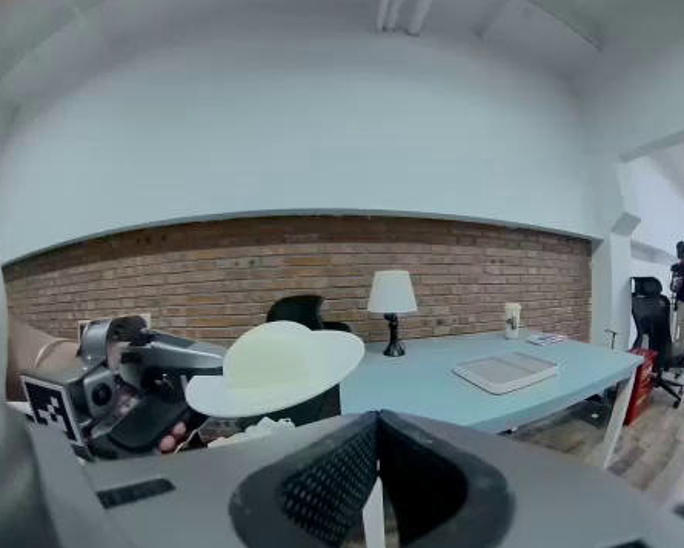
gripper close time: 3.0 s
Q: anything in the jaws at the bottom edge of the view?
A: No, the black jaws at the bottom look empty.
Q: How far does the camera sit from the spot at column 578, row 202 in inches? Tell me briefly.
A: The camera sees the spot at column 578, row 202 at a depth of 47.6 inches.
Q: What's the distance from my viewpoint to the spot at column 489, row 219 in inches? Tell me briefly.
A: The camera is separated from the spot at column 489, row 219 by 45.9 inches.
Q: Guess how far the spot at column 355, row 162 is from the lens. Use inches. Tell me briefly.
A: From the viewpoint of this photo, the spot at column 355, row 162 is 44.1 inches away.
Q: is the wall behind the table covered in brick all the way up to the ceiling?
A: No, the brick stops partway and the wall above it is plain and pale.
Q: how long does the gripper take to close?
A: 3.0 s
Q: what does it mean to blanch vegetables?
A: boil briefly, then cool in ice water
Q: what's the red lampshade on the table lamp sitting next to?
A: the lampshade is white, not red
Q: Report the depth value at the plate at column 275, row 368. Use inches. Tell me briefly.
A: The plate at column 275, row 368 has a depth from the camera of 6.4 inches.
